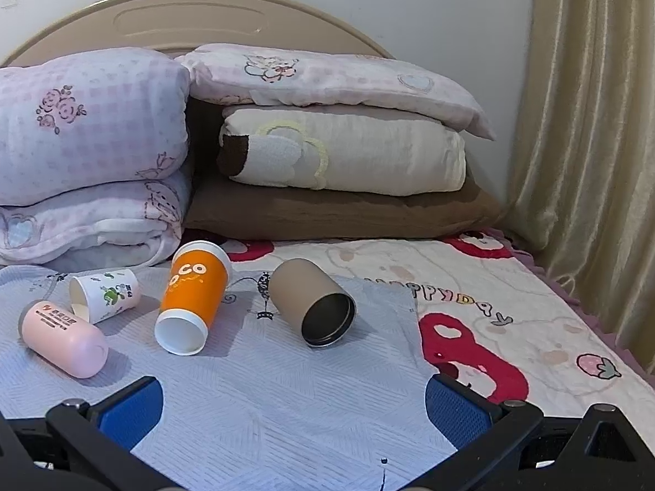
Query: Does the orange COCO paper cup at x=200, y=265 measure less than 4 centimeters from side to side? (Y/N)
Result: N
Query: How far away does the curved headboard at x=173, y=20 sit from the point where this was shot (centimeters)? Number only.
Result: 91.0
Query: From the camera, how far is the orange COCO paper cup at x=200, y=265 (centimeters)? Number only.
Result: 49.7
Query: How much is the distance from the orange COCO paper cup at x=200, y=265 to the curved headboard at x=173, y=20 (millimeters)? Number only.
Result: 831
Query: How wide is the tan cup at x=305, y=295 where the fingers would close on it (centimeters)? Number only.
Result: 7.3
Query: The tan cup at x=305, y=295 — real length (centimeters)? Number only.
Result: 11.8
